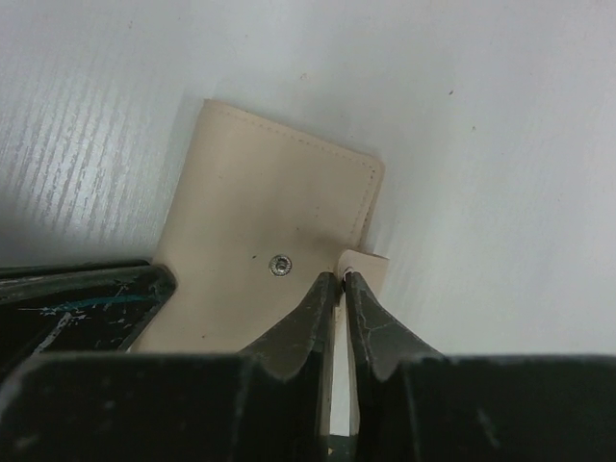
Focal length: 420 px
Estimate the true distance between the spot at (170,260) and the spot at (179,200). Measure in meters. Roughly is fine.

about 0.02 meters

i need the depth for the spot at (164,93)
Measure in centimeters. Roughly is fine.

about 16 centimeters

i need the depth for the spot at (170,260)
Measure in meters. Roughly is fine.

about 0.16 meters

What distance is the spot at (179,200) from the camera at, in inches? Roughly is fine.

about 6 inches

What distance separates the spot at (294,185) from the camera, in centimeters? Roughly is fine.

about 16 centimeters

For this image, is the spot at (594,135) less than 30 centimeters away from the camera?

yep

